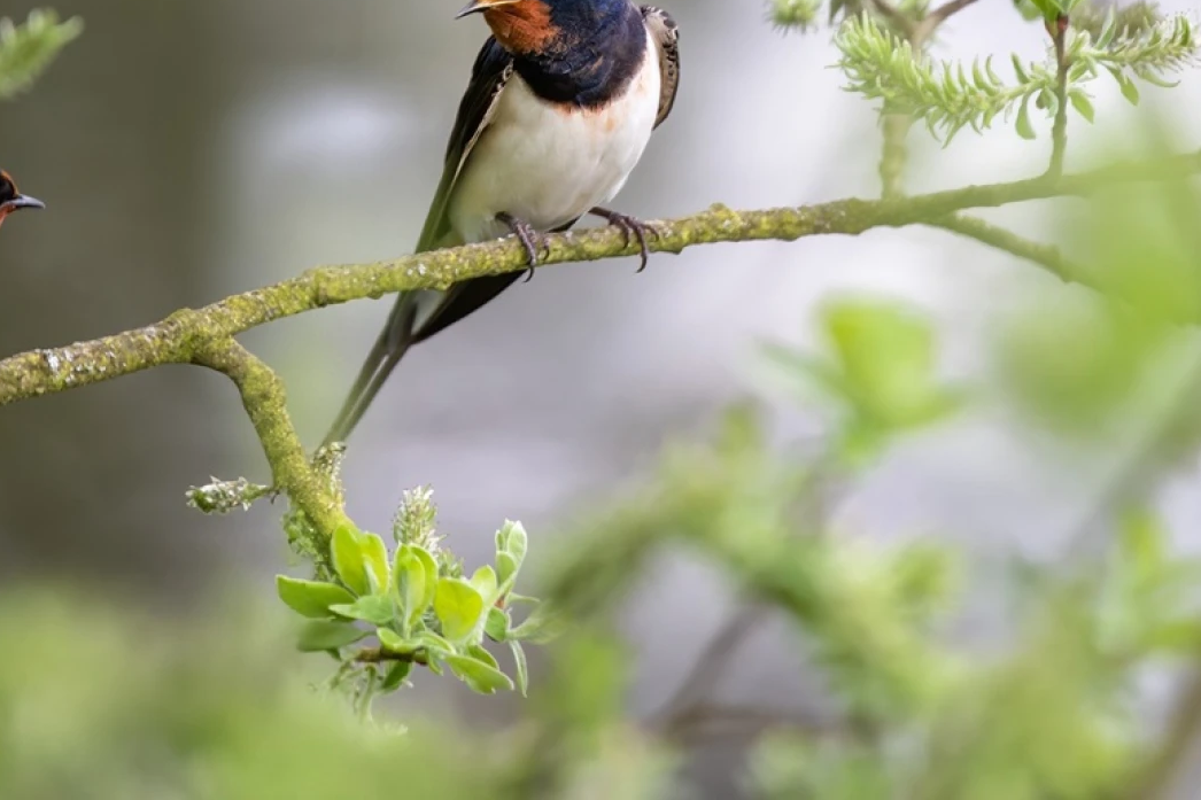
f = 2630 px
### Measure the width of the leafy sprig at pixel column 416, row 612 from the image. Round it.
6 cm

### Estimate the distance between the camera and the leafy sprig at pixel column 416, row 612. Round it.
61 cm

